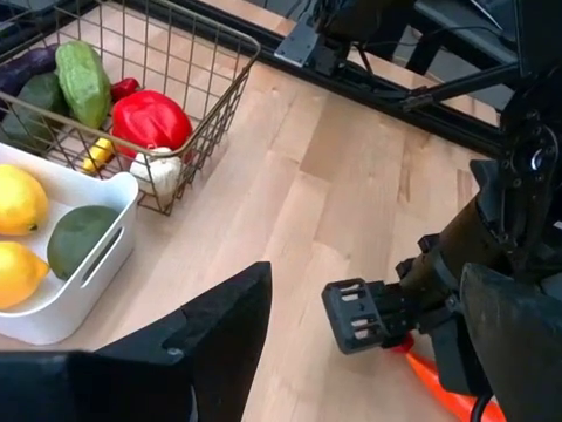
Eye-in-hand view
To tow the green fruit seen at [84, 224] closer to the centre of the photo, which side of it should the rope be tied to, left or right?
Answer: right
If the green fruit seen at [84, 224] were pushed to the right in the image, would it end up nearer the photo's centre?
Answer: yes
